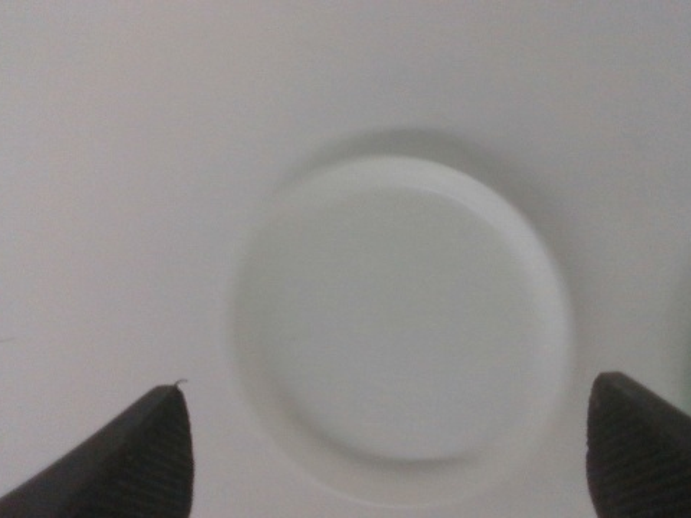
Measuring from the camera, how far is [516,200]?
36.0 centimetres

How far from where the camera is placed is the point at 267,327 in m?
0.369

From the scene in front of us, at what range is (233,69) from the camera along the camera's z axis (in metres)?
0.392

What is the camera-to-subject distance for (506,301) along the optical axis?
35.4 centimetres

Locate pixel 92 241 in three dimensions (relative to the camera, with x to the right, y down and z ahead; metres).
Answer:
(-0.148, -0.011, 0.391)

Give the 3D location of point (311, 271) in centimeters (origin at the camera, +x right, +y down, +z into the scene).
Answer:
(-1.9, 0.7, 37.0)

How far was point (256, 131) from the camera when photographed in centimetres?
38.6

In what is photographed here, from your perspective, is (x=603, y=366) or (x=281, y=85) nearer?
(x=603, y=366)

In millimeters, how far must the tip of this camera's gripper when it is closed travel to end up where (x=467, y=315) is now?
243

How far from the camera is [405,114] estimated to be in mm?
375

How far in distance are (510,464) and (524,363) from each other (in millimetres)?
54

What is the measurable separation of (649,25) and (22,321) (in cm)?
39.9

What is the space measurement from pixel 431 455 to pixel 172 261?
0.599 ft

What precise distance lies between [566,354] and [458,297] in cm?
6.5

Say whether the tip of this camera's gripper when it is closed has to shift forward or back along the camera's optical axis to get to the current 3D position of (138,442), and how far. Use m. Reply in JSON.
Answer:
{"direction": "back", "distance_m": 0.025}

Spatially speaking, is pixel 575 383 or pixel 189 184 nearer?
pixel 575 383

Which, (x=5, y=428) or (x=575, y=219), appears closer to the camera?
(x=575, y=219)

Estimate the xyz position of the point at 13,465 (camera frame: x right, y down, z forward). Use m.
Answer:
(-0.188, 0.117, 0.380)

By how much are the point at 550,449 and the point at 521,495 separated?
0.028 m

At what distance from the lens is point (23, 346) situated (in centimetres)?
38.8

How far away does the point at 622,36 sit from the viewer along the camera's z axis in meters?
0.365

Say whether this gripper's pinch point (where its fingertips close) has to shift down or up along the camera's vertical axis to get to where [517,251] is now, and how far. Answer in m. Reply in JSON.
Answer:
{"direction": "up", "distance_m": 0.036}

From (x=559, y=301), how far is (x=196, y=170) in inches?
8.66

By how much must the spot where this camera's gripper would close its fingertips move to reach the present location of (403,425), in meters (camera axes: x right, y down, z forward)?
(0.023, 0.059, 0.233)

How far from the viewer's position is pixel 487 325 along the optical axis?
35.3 centimetres
